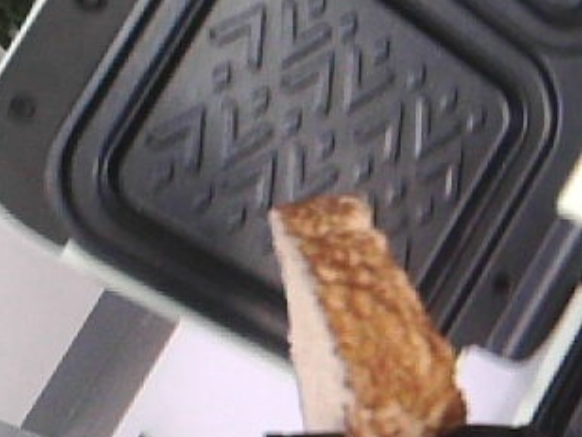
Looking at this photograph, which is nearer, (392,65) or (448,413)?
(448,413)

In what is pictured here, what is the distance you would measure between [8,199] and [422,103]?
128mm

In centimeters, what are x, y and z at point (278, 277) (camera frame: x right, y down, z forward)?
(-0.4, 1.8, 28.9)

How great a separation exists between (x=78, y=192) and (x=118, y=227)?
0.048 feet

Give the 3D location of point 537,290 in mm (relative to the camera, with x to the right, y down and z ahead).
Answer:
(83, 24, 306)

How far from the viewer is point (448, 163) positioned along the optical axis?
0.303 m

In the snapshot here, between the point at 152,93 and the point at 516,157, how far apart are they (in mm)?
121

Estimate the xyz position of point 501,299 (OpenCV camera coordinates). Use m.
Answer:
(0.071, 0.027, 0.307)

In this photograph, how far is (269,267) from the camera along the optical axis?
288mm

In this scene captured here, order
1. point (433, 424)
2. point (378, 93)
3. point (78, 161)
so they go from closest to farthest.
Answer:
point (433, 424) → point (78, 161) → point (378, 93)

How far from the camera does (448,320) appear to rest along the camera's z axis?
1.005ft

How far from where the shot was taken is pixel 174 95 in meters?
0.277

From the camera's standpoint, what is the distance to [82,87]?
0.266 meters

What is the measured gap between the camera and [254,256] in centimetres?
28.7

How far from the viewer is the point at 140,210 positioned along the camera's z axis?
0.276 m

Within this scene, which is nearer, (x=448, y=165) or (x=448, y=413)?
(x=448, y=413)

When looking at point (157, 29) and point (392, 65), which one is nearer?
point (157, 29)

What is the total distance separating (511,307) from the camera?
307mm

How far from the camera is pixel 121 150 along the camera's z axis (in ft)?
0.894

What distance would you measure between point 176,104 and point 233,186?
0.029 m

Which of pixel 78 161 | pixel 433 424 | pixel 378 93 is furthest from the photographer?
pixel 378 93

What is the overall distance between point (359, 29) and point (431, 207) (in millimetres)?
61

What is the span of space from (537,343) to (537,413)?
2.5 centimetres
